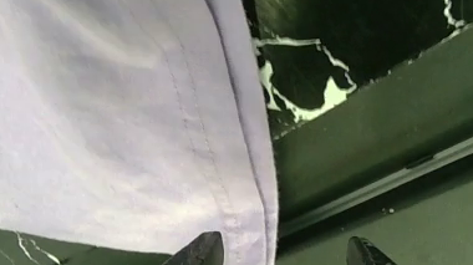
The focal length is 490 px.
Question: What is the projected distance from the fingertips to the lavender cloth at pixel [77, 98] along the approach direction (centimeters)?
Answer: About 5.1 cm.

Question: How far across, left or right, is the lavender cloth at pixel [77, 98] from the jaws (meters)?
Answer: Left by 0.073 m.

